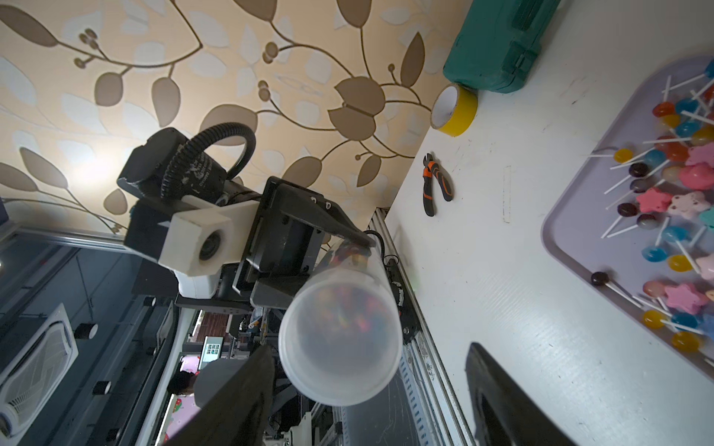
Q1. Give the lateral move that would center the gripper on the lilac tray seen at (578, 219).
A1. Probably 252 mm right.

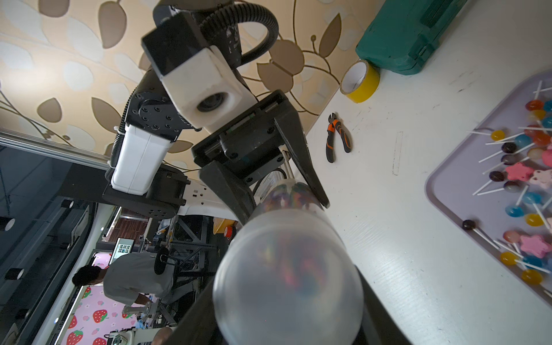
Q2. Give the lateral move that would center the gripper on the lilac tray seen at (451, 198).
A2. Probably 263 mm right.

